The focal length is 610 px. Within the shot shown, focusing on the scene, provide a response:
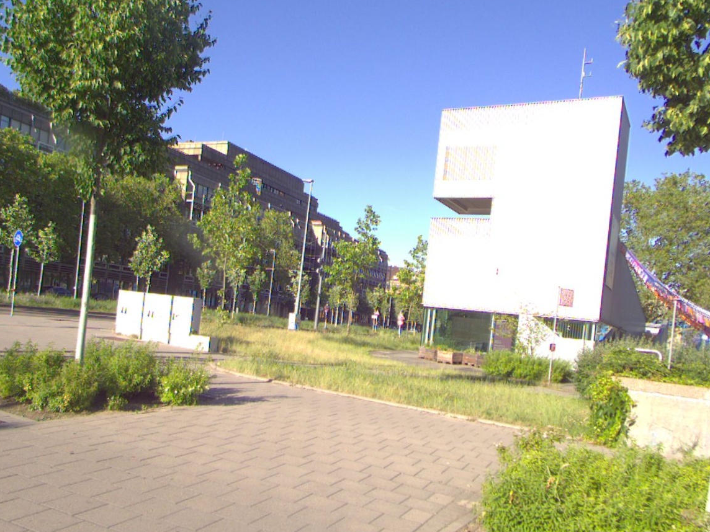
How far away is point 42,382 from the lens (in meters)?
6.64

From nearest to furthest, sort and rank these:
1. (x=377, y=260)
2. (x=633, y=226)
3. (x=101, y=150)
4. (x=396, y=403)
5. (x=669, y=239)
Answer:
(x=101, y=150), (x=396, y=403), (x=377, y=260), (x=669, y=239), (x=633, y=226)

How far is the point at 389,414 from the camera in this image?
28.8 feet

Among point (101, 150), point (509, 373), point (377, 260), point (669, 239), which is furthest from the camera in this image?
point (669, 239)

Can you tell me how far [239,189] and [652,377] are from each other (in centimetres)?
1972

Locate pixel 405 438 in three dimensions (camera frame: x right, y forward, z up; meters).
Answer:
(0.59, 7.09, -1.96)

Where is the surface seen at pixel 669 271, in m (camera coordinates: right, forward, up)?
(33.31, 66.00, -0.70)

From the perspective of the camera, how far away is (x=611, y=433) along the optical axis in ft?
26.5

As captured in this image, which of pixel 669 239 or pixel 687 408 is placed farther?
pixel 669 239

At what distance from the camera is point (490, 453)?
6870mm

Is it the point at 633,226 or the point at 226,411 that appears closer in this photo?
the point at 226,411

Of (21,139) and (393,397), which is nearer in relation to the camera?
(393,397)

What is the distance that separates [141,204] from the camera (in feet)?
243

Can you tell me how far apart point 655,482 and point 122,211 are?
7042 centimetres

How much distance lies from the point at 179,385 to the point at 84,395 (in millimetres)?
1228

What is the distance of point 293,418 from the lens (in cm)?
751

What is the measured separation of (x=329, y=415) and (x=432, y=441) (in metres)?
1.53

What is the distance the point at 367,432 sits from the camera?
721 centimetres

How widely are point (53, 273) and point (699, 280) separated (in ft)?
248

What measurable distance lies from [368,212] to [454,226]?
5.61 m

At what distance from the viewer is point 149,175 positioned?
27.8 ft

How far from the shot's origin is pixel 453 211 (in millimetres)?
38606

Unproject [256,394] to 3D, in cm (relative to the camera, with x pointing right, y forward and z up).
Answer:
(-151, 917, -189)
